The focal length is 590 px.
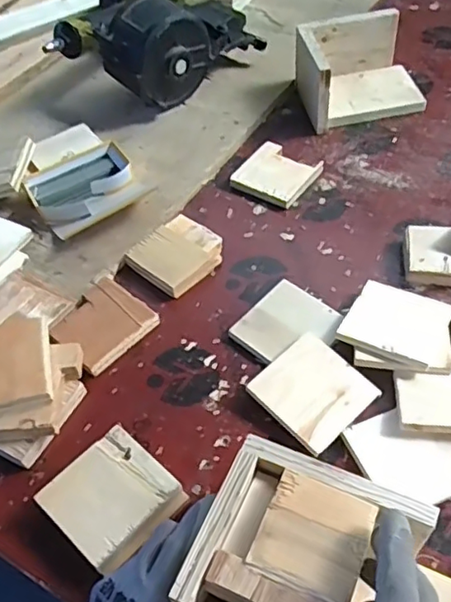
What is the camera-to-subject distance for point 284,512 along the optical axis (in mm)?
396

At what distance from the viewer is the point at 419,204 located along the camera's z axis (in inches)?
27.83

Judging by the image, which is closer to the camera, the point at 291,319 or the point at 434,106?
the point at 291,319

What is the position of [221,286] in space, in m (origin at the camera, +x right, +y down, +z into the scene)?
(-0.005, -0.016, 0.652)

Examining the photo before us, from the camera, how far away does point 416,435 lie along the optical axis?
51.0 centimetres

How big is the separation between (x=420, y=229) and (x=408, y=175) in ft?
0.404

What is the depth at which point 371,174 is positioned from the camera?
2.448 ft

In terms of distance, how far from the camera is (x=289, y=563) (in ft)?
1.240

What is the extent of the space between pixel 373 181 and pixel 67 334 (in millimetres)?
411

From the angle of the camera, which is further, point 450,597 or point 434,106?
point 434,106

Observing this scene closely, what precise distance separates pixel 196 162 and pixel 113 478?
43.6cm

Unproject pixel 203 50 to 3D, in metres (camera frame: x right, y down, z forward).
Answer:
(-0.030, -0.337, 0.820)

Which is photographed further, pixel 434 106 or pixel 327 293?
pixel 434 106

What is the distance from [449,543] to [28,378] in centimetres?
37.7

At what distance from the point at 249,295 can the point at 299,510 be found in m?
0.279

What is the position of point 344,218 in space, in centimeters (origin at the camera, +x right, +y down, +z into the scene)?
(14.0, -9.6, 70.4)

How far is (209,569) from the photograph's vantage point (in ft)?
1.242

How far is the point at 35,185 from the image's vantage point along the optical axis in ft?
2.397

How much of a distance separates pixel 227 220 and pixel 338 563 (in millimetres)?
436

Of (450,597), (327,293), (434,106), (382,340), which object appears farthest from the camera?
(434,106)

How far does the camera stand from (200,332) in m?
0.610

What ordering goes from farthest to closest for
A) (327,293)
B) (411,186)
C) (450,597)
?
(411,186)
(327,293)
(450,597)

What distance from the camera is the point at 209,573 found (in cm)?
37.8
